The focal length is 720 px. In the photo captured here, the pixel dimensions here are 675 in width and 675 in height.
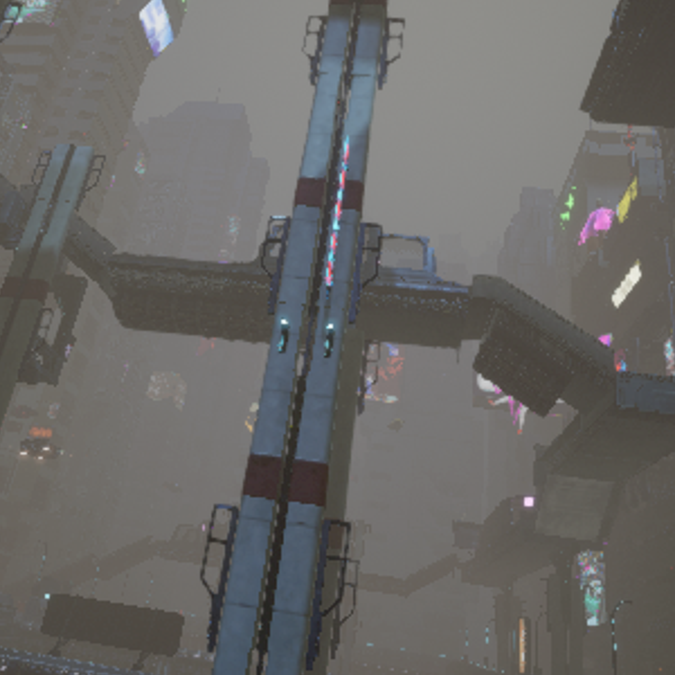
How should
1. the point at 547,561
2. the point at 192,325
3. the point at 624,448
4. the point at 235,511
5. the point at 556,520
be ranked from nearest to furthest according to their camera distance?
the point at 235,511, the point at 192,325, the point at 624,448, the point at 556,520, the point at 547,561

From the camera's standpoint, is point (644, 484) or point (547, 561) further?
point (547, 561)

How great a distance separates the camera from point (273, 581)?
19388mm

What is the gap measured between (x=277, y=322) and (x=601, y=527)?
39038 mm

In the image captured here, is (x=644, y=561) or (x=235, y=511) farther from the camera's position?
(x=644, y=561)

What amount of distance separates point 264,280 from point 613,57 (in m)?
20.2

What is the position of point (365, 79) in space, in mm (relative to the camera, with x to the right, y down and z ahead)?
(964, -9261, 24538)

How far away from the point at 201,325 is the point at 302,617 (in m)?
20.4

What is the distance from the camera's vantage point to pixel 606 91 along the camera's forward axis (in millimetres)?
35882

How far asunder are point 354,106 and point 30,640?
5855 centimetres

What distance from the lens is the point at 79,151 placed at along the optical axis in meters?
37.0

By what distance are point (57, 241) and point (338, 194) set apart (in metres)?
19.8

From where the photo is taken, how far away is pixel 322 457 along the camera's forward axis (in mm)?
19943

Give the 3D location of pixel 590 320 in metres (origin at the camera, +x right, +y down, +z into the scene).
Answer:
(27.16, -2.54, 79.67)

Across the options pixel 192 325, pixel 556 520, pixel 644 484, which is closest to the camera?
pixel 192 325

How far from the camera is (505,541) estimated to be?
63.8 meters

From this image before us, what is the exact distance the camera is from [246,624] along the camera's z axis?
1862 cm

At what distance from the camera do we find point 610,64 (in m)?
34.4

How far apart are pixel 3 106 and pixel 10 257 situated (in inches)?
622

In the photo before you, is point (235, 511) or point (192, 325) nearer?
point (235, 511)

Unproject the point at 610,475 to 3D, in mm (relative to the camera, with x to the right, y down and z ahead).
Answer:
(16810, 8071, 47163)

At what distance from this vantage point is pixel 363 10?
84.3ft

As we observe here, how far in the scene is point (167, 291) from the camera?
36.2 m
